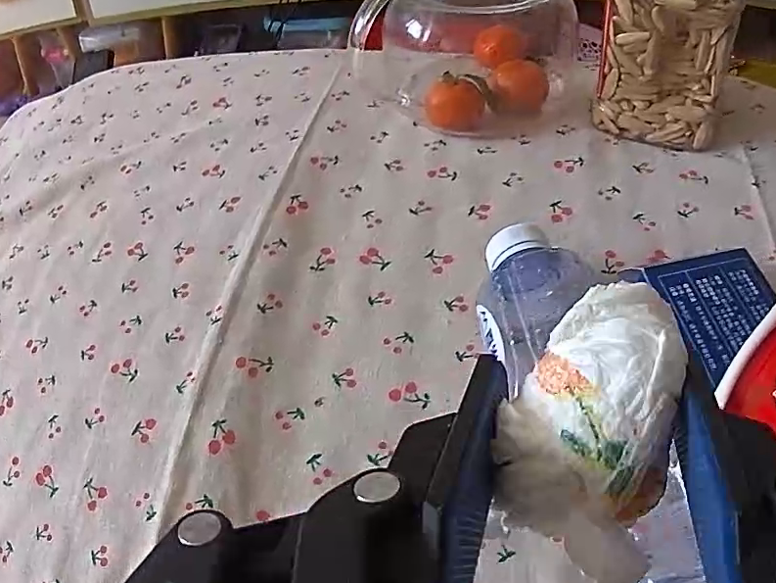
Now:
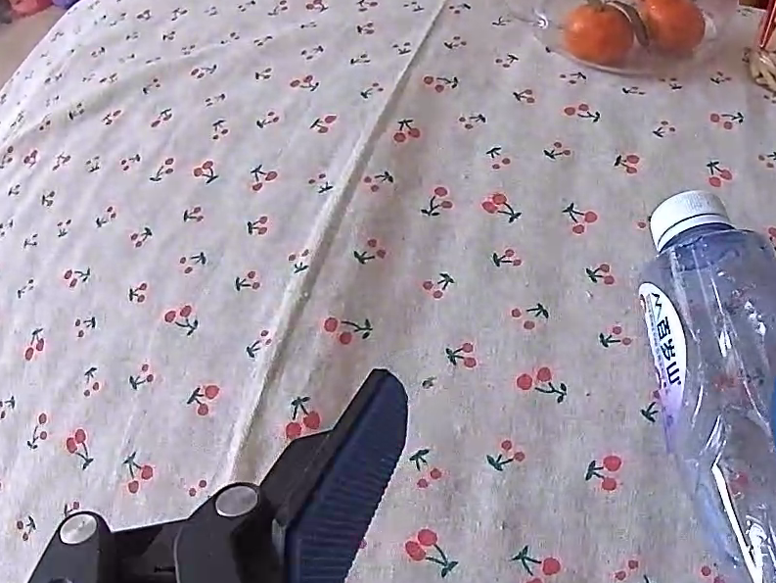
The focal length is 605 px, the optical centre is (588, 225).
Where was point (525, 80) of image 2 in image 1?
[395, 152]
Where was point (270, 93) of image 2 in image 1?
[186, 182]
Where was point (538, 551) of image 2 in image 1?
hidden
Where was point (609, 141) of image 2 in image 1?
[465, 195]
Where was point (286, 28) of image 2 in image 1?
[197, 126]
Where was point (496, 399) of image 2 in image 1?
[373, 410]
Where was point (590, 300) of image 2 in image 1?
[448, 325]
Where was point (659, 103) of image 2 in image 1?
[509, 157]
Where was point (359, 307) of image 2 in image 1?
[262, 347]
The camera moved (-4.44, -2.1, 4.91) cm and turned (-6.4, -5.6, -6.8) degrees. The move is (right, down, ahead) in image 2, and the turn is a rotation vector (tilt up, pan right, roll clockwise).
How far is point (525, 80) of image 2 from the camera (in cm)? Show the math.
Match in image 1: (395, 152)
Lens distortion: too large to triangulate
Estimated depth ≈ 33.1 cm
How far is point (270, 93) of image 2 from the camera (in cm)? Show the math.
Match in image 1: (186, 182)
Lens distortion: too large to triangulate
Estimated depth ≈ 30.2 cm
